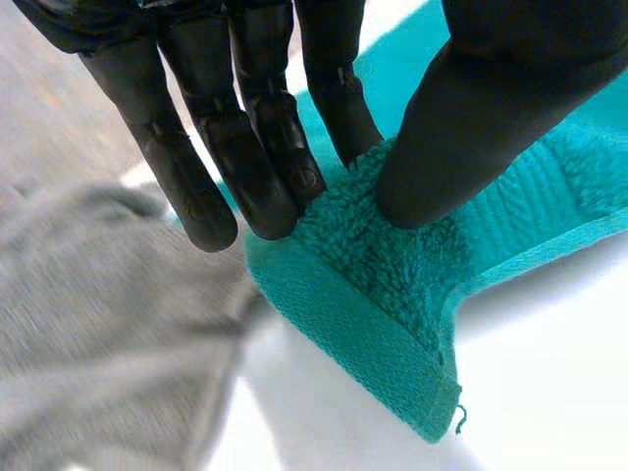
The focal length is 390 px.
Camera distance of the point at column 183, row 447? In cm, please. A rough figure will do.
20 cm
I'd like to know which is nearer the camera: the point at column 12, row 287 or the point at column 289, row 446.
the point at column 289, row 446
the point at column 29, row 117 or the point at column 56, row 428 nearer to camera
the point at column 56, row 428
